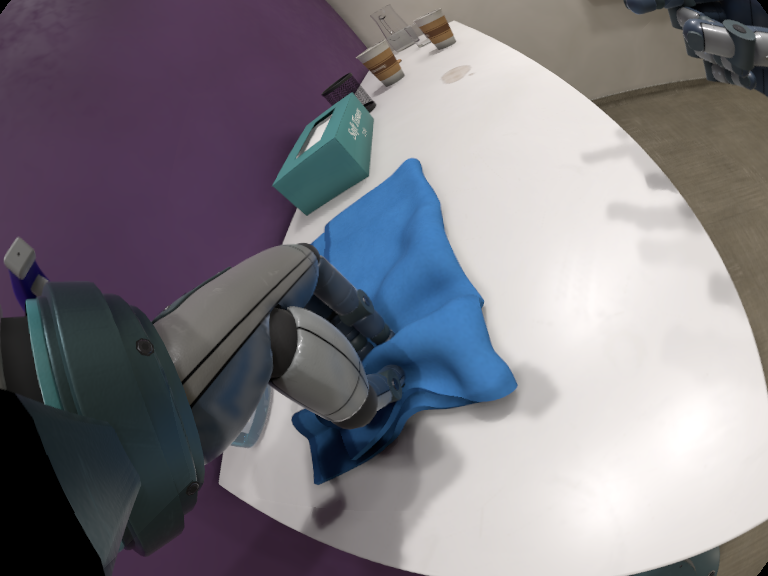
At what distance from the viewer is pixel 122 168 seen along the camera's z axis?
0.706 feet

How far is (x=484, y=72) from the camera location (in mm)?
353

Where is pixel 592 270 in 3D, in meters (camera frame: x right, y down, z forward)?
(0.122, -0.010, 0.136)

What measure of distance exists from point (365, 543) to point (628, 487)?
149 millimetres

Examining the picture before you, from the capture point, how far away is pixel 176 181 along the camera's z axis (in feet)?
0.926

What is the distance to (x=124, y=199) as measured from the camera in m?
0.218

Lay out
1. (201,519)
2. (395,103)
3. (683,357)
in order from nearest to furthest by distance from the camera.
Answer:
(683,357), (201,519), (395,103)

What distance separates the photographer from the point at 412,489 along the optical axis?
0.133m

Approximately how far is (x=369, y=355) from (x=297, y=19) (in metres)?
1.080

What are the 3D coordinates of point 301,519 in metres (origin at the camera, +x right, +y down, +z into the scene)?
(-0.061, 0.172, 0.156)

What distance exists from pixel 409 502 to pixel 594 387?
4.62 inches

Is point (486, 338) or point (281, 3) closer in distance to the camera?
point (486, 338)

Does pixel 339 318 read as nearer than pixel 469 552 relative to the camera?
No

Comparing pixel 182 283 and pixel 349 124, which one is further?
pixel 349 124

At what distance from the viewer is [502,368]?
0.126m

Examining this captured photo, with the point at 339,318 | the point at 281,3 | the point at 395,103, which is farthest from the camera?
the point at 281,3

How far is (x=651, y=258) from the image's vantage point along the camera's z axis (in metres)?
0.113

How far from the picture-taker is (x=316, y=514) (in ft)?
0.502

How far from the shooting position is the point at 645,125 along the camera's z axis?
886 mm

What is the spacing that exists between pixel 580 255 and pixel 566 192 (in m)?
0.058

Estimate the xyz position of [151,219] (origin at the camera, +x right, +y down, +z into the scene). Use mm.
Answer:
(-273, -80, 249)

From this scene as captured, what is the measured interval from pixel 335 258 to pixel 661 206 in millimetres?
279

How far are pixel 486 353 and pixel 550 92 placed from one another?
1.035 feet
